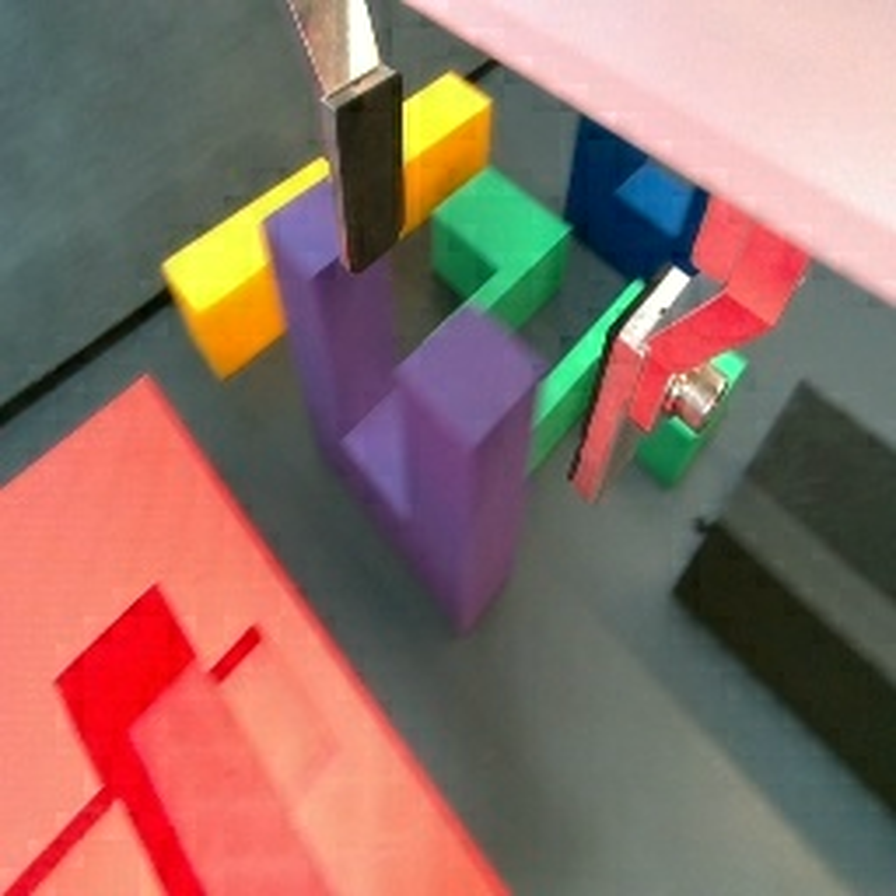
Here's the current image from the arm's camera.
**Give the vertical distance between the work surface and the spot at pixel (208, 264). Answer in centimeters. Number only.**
3.8

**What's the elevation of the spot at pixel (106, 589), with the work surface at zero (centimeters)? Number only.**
5.4

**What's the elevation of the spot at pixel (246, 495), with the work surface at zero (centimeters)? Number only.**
0.0

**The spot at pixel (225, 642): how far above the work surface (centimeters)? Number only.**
5.4

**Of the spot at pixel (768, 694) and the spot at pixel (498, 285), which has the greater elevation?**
spot at pixel (498, 285)

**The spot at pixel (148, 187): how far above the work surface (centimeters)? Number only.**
3.7

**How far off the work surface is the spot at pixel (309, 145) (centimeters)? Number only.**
1.7

